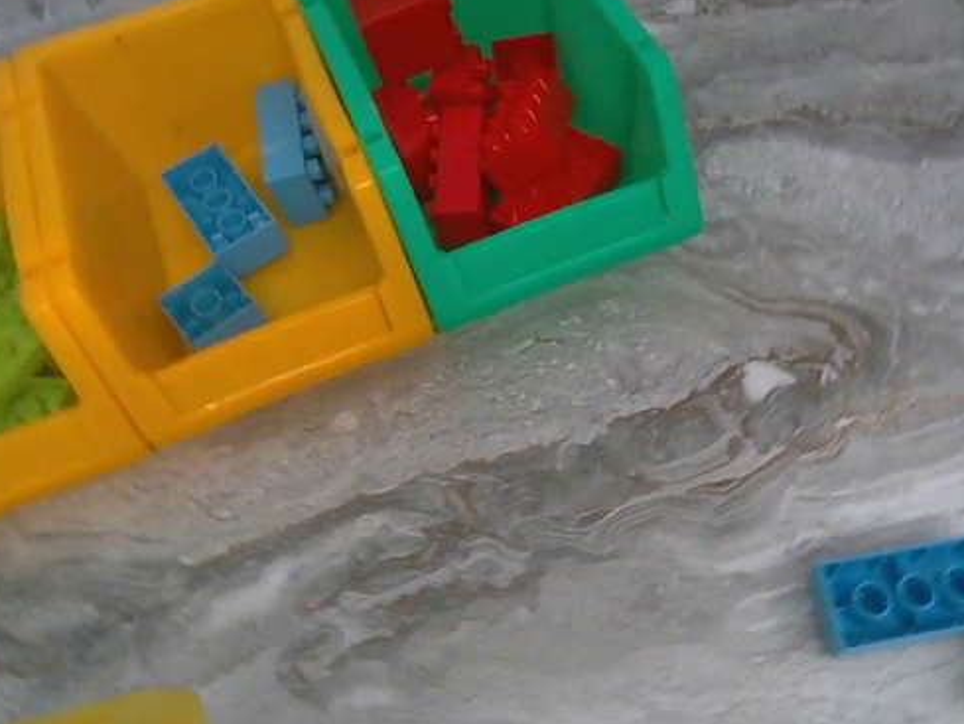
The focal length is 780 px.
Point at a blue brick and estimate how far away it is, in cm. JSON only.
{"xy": [231, 219], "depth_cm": 35.1}
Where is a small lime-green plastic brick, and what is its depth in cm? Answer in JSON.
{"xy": [4, 358], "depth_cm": 32.3}
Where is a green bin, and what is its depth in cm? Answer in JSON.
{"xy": [621, 77], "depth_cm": 32.3}
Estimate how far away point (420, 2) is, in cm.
34.0
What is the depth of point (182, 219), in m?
0.380
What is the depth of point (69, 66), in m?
0.330
